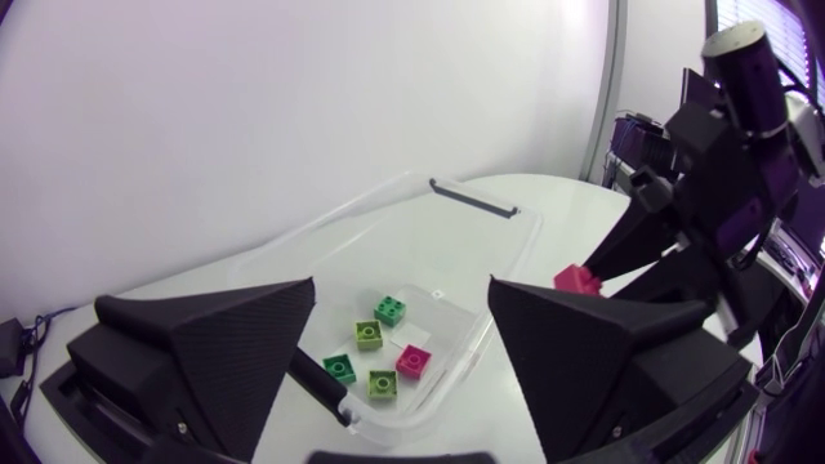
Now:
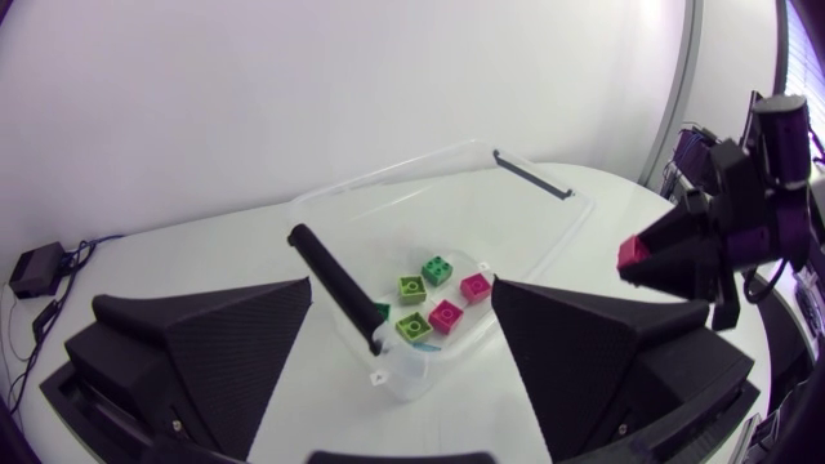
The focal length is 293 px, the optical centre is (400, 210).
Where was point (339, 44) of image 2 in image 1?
[261, 85]
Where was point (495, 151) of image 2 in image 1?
[431, 180]
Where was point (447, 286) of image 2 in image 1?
[405, 324]
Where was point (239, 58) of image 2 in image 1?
[161, 110]
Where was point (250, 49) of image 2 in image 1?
[172, 99]
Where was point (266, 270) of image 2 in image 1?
hidden
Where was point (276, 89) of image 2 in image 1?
[201, 140]
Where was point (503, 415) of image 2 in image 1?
[491, 440]
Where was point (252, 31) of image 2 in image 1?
[172, 79]
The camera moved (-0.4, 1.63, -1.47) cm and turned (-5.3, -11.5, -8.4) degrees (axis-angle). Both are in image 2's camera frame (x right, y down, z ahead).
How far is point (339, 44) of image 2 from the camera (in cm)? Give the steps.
Same point in image 1: (261, 85)
Lens distortion: too large to triangulate
Depth by eye ≈ 42.2 cm
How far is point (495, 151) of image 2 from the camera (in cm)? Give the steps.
Same point in image 1: (431, 180)
Lens distortion: small
With the camera's turn undone = (431, 180) rotated by (5.3, 11.5, 8.4) degrees = (500, 160)
Parallax in y = 160 - 151 = 9 px, too small to triangulate
Depth by eye ≈ 37.1 cm
